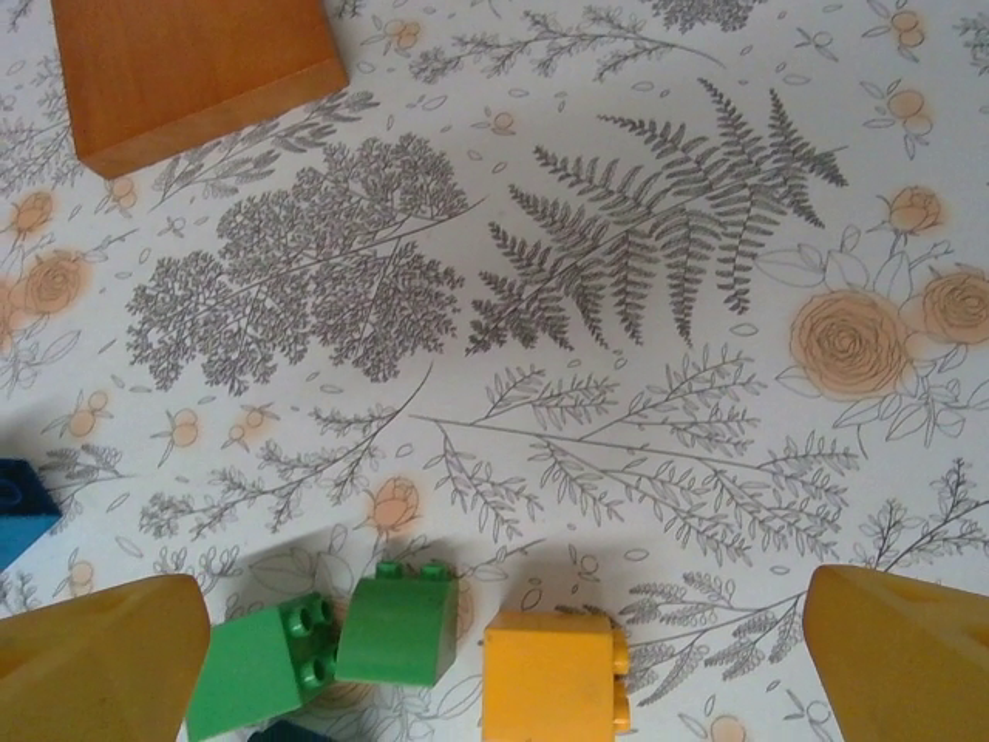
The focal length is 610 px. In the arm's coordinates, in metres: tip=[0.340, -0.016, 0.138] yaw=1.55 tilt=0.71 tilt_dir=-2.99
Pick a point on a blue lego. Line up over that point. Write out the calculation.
Blue lego: pixel (28, 510)
Spot straight below the gripper: (554, 560)
Offset right in the image ≈ -0.200 m
Offset up in the image ≈ 0.020 m
Image right, in the arm's axes = (cos(yaw), sin(yaw)) = (cos(1.55), sin(1.55)) = (0.021, 1.000)
Image up, in the arm's axes = (-sin(yaw), cos(yaw)) = (-1.000, 0.021)
Move = offset right × image right + offset up × image up = -0.200 × (0.021, 1.000) + 0.020 × (-1.000, 0.021) = (-0.024, -0.200) m
Target = tip + move = (0.340, -0.016) + (-0.024, -0.200) = (0.316, -0.216) m
Distance to move = √((-0.024)² + (-0.200)²) = 0.201 m
Lined up already (within 0.02 m)? 0.201 ≥ 0.02, so no
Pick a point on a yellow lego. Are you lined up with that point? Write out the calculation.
Yellow lego: pixel (553, 688)
Spot straight below the gripper: (554, 560)
Offset right in the image ≈ 0.001 m
Offset up in the image ≈ -0.035 m
Image right, in the arm's axes = (cos(yaw), sin(yaw)) = (cos(1.55), sin(1.55)) = (0.021, 1.000)
Image up, in the arm's axes = (-sin(yaw), cos(yaw)) = (-1.000, 0.021)
Move = offset right × image right + offset up × image up = 0.001 × (0.021, 1.000) + (-0.035) × (-1.000, 0.021) = (0.035, 0.000) m
Target = tip + move = (0.340, -0.016) + (0.035, 0.000) = (0.375, -0.016) m
Distance to move = √(0.035² + 0.000²) = 0.035 m
Lined up (within 0.02 m)? 0.035 ≥ 0.02, so no
